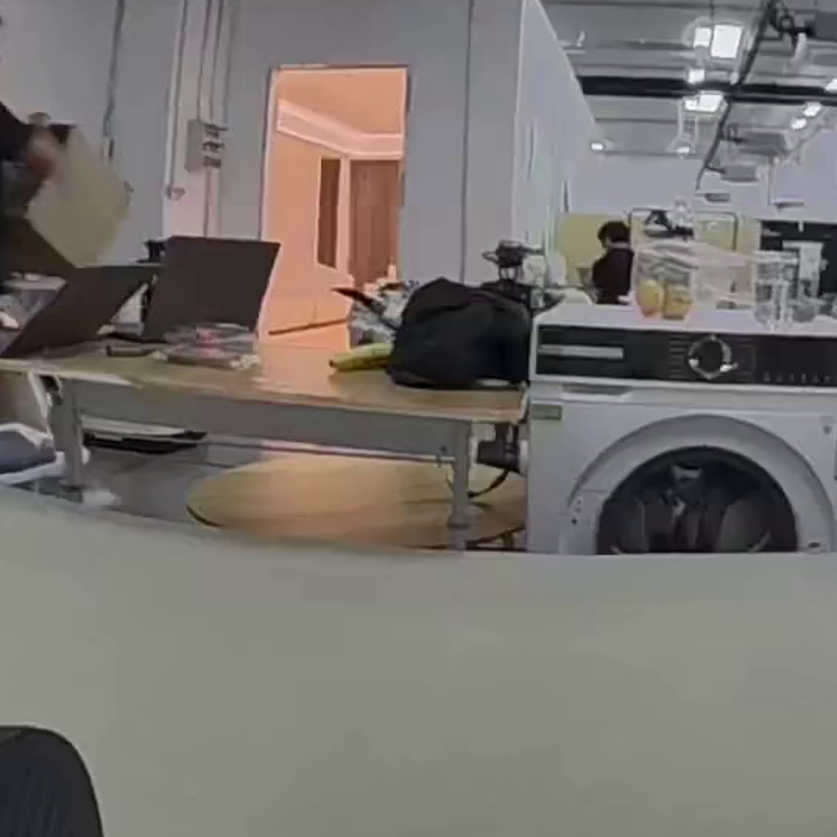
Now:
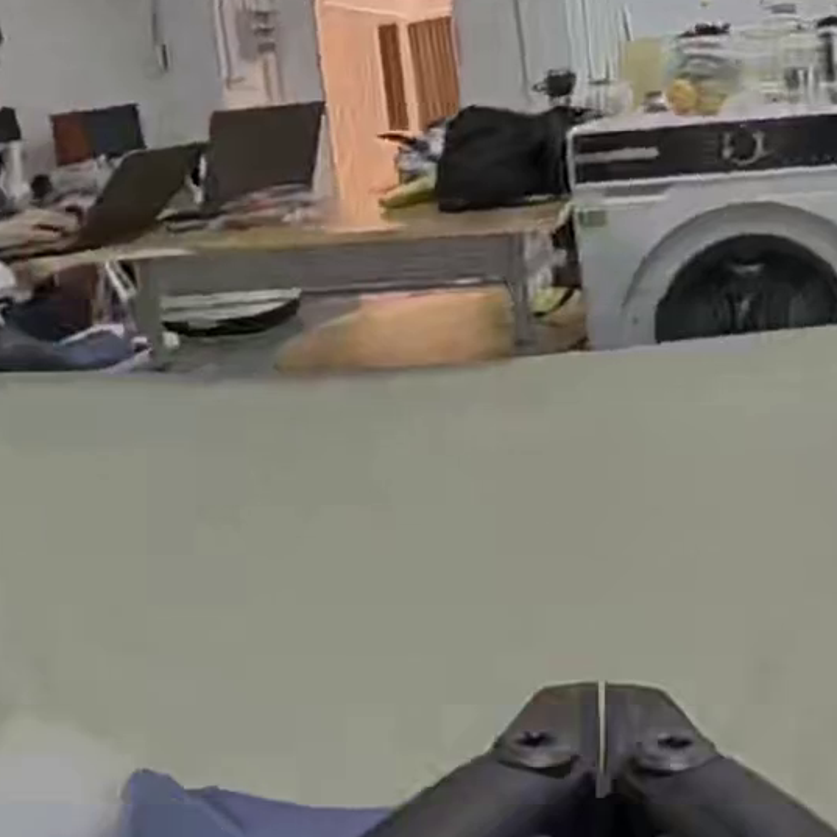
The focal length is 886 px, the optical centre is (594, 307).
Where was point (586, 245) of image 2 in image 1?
[536, 438]
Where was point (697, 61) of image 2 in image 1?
[668, 264]
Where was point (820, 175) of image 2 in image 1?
[783, 395]
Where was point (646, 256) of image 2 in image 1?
[596, 457]
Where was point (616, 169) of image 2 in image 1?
[578, 365]
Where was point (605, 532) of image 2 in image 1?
[581, 776]
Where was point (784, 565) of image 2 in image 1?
[775, 829]
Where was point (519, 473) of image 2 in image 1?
[480, 694]
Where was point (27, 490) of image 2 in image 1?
out of view
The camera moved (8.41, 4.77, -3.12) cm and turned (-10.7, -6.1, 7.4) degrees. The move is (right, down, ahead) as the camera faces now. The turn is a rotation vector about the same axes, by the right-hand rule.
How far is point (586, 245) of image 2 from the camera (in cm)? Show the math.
Match in image 1: (536, 438)
Lens distortion: small
With the camera's turn undone = (536, 438) rotated by (10.7, 6.1, -7.4) degrees = (637, 272)
Shift in x = 637 - 586 = 51 px
Pixels from centre = 637 - 594 = 43 px
Depth = (focal length * move right - pixels from centre * move ahead) / shift = (886 * 8.41 - 43 * (-3.12)) / 51 = (7451.26 - (-134.16)) / 51 = 7585.42 / 51 = 148.7 cm
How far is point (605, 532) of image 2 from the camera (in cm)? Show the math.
Match in image 1: (581, 776)
Lens distortion: too large to triangulate
Depth ~ 66.9 cm
